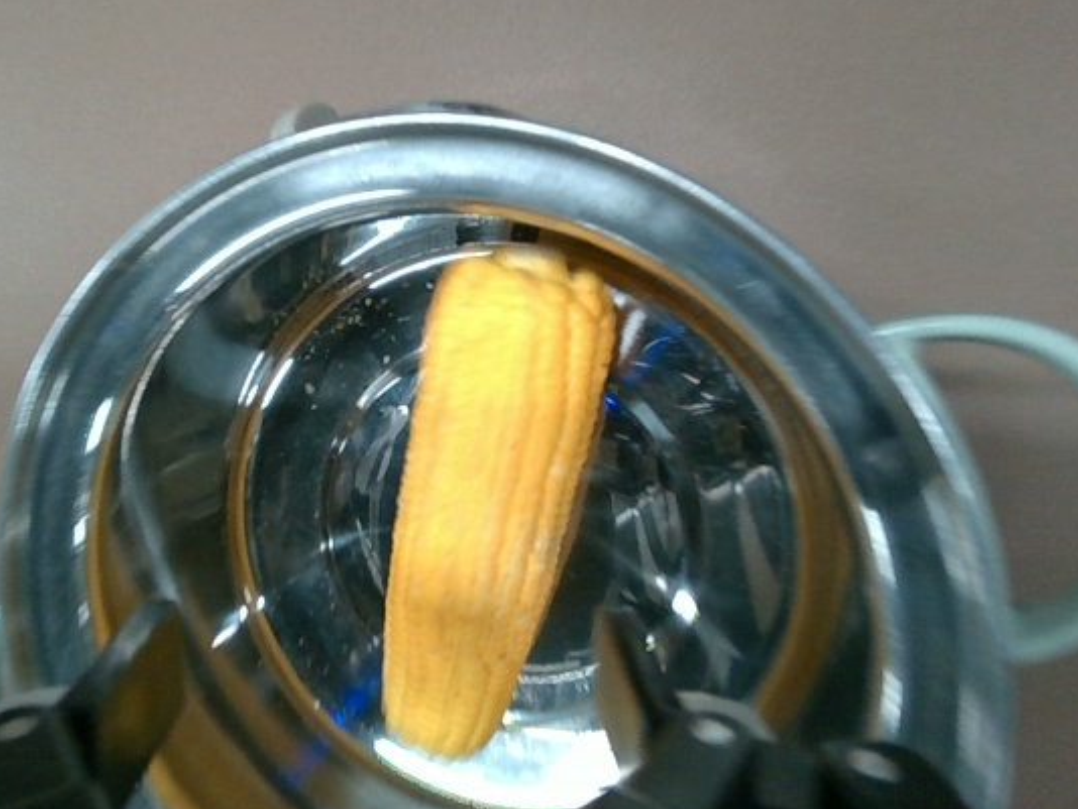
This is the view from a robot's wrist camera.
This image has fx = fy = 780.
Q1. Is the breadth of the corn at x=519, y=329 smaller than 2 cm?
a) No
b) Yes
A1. a) No

